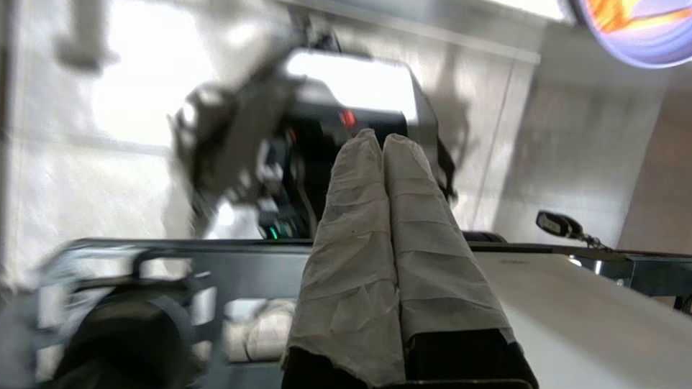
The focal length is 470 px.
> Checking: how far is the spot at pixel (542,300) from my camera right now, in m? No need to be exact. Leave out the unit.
0.34
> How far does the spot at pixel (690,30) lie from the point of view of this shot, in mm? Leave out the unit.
399
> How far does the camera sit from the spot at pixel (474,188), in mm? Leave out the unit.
1316
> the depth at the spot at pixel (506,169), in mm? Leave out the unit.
1321
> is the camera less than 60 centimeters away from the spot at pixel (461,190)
No
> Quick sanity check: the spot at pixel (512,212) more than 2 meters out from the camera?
No
